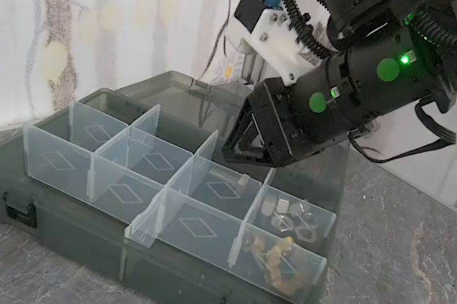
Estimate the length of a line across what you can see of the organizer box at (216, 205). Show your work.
True size ≈ 30.1 cm
Edges: (45, 118), (329, 263)
Size in pixels = √((329 − 45)² + (263 − 118)²) = 319 px
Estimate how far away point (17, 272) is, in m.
0.325
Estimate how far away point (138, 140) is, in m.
0.419
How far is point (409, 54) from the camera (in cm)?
27.5
